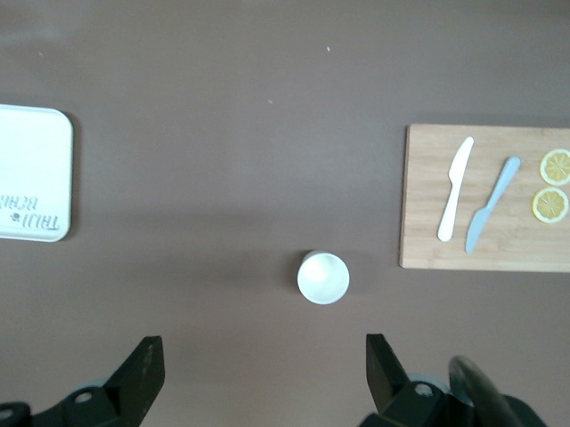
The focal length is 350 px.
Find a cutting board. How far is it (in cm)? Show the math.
Pixel: (515, 242)
Edges: (484, 270), (488, 127)
Apparent size = √((488 - 484)² + (270 - 127)²) = 143 px
Real size ≈ 23.9 cm
Depth = focal length × real size / apparent size = 350 × 23.9 / 143 = 58.5 cm
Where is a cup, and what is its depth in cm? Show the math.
Pixel: (323, 277)
Edges: (312, 300), (334, 255)
Apparent size = √((334 - 312)² + (300 - 255)²) = 50 px
Real size ≈ 8.0 cm
Depth = focal length × real size / apparent size = 350 × 8.0 / 50 = 56.0 cm
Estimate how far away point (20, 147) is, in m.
0.572
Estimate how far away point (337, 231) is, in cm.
58.9
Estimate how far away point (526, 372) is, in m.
0.609
